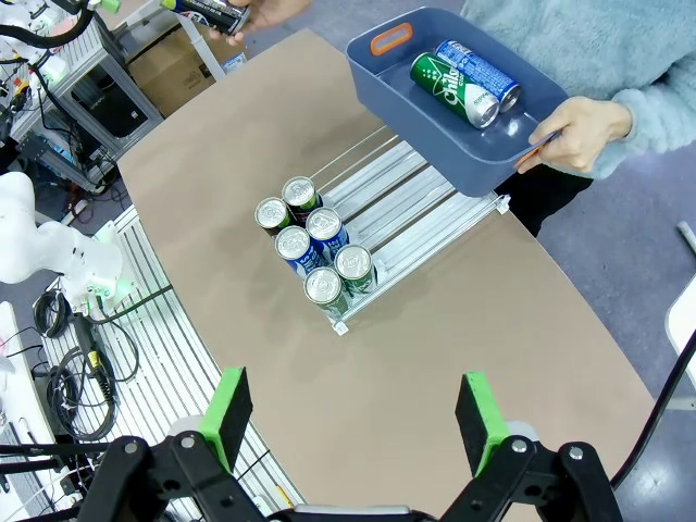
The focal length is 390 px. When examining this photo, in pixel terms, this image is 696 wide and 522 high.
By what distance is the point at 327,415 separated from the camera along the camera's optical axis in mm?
626

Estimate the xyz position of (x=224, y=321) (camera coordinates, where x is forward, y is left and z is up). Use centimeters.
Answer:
(69.6, 22.6, -9.3)

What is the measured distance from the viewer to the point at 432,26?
0.520 m

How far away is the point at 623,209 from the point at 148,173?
192.1 cm

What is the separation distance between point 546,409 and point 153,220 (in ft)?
2.811

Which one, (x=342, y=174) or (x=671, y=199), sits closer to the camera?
(x=342, y=174)

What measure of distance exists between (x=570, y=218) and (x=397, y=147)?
1228mm

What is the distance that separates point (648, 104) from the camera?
1.231 feet

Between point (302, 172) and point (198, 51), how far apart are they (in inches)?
52.46

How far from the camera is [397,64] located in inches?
21.70

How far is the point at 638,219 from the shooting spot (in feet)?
4.930

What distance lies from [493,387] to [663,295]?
1467mm

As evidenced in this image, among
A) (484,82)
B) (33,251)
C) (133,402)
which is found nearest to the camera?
(484,82)

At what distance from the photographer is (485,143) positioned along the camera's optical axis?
0.497 metres

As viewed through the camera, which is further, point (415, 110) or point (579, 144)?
point (415, 110)

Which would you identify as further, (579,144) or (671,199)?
(671,199)

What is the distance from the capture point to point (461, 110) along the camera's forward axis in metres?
0.487

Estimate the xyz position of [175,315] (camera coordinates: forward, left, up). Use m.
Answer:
(0.854, 0.400, -0.105)

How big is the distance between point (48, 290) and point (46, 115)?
1.202 meters

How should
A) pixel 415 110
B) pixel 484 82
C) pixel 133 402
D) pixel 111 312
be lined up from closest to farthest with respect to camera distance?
1. pixel 415 110
2. pixel 484 82
3. pixel 133 402
4. pixel 111 312

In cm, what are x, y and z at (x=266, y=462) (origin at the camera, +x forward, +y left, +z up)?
(72.8, 16.4, -39.4)

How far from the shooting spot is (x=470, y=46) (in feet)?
1.640

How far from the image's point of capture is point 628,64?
0.381 metres
